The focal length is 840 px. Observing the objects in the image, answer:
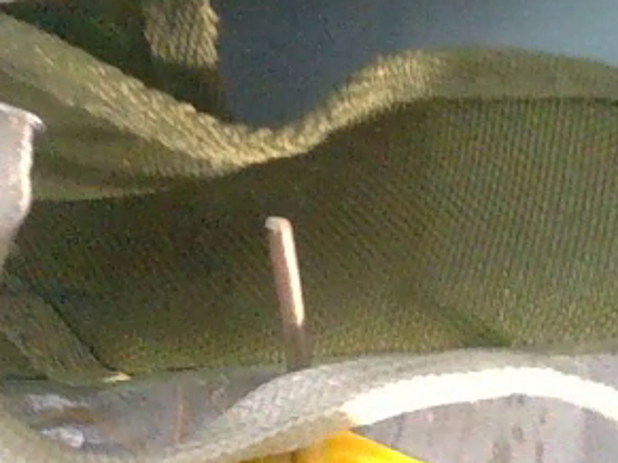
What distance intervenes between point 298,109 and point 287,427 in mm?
36

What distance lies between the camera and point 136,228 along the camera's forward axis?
105 mm

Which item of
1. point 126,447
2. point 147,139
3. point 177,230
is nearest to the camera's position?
point 147,139

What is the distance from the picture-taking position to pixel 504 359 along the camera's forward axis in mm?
93

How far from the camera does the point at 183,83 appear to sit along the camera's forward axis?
88 mm

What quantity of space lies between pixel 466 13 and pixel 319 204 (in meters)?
0.029

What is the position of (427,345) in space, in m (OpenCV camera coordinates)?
(0.014, 0.013, 0.101)

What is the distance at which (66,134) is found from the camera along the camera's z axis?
85 mm

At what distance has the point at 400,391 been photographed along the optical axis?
0.262 feet

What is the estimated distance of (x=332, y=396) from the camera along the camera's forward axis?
0.079 metres

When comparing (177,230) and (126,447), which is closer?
(177,230)

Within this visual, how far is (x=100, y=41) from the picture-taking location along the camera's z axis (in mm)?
85

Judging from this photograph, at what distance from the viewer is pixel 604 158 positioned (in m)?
0.096

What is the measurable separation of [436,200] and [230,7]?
0.108ft

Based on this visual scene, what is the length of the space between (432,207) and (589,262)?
19mm

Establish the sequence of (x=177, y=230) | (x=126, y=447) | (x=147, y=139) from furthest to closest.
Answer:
1. (x=126, y=447)
2. (x=177, y=230)
3. (x=147, y=139)

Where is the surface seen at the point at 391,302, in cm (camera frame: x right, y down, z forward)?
(1.0, 0.8, 10.0)

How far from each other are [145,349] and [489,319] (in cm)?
4.3

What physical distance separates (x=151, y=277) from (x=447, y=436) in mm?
57

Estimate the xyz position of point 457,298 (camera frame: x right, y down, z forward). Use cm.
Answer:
(1.7, 0.8, 9.9)

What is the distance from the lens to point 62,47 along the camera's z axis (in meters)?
0.074

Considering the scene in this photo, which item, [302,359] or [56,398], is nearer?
[302,359]
